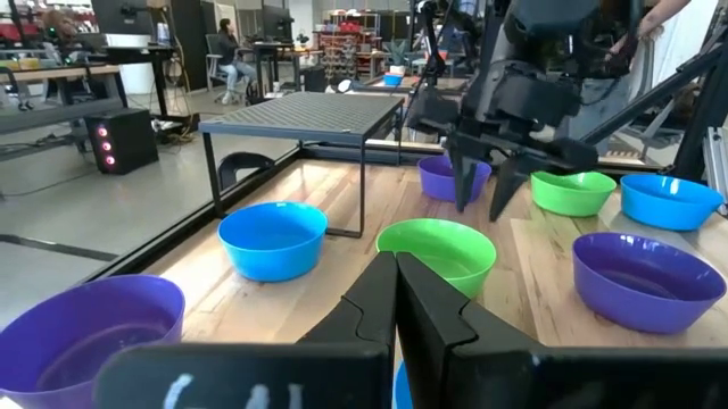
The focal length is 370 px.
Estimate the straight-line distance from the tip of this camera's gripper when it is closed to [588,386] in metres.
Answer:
0.075

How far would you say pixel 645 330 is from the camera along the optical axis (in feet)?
1.055

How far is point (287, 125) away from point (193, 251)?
18.9cm

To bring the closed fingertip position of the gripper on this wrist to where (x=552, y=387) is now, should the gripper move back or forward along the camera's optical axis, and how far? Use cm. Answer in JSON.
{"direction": "back", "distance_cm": 7.3}

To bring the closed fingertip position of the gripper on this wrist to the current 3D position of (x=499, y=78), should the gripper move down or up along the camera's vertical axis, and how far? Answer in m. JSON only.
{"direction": "up", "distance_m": 0.137}

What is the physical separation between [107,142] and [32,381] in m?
3.460

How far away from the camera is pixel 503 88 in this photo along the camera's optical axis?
1.064 feet

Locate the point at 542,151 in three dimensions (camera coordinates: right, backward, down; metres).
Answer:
(0.168, -0.352, -0.054)

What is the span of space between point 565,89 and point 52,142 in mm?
4535

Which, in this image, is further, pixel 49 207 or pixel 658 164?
pixel 49 207

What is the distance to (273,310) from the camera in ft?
1.135

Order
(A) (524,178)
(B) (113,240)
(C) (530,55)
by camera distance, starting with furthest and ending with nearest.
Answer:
(B) (113,240) > (A) (524,178) > (C) (530,55)

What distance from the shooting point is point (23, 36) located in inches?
116.18

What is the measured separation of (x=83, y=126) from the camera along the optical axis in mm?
3576

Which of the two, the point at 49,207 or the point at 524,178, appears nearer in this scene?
the point at 524,178

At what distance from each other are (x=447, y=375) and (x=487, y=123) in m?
0.325

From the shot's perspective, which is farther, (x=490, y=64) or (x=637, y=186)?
(x=637, y=186)

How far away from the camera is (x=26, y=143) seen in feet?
11.491

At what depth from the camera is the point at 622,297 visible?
0.317m

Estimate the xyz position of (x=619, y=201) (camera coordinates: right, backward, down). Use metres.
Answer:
(0.412, -0.595, -0.010)

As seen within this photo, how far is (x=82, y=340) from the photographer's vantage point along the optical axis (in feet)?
0.971

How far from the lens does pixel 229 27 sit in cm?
391.8

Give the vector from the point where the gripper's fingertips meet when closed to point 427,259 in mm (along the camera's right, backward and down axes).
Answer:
(59, -312, 40)

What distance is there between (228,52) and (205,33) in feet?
1.144

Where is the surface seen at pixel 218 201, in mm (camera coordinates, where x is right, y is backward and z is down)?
(-208, -519, -9)

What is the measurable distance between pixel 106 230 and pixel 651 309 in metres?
2.719

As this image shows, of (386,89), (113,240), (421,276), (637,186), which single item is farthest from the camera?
(113,240)
